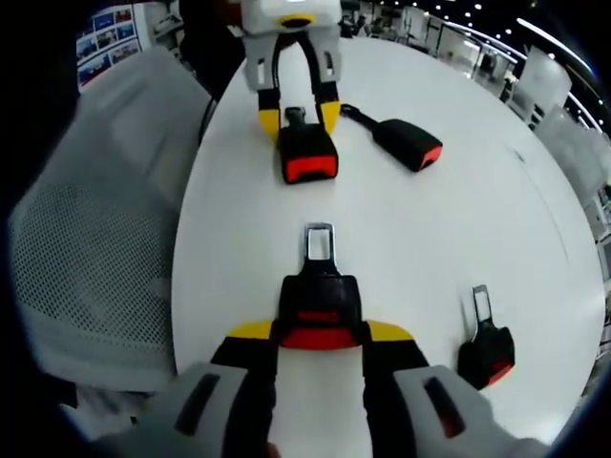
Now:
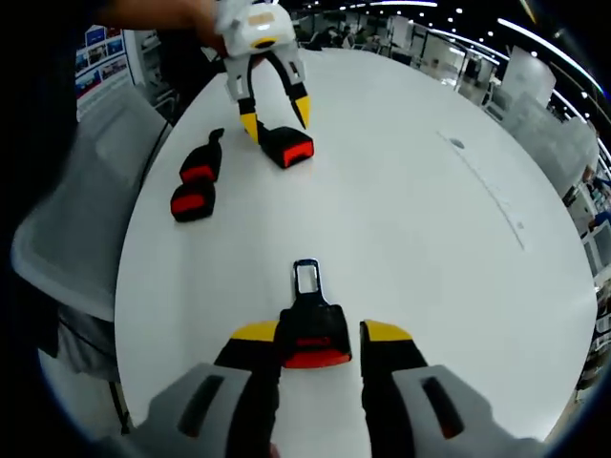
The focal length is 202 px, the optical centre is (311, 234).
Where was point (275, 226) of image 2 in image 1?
[432, 246]
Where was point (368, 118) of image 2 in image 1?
[451, 120]
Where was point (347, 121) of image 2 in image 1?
[438, 121]
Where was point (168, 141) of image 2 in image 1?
[215, 116]
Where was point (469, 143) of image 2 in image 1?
[524, 156]
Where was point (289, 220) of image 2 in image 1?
[443, 239]
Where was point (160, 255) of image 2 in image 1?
[260, 290]
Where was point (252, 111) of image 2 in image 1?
moved
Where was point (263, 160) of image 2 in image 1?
[380, 155]
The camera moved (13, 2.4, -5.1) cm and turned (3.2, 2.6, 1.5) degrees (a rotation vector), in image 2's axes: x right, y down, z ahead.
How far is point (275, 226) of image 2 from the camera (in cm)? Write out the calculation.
Match in image 1: (432, 246)
Lens distortion: too large to triangulate
Depth by eye ≈ 20.1 cm
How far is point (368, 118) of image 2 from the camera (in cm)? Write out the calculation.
Match in image 1: (451, 120)
Lens distortion: too large to triangulate
Depth by eye ≈ 33.2 cm
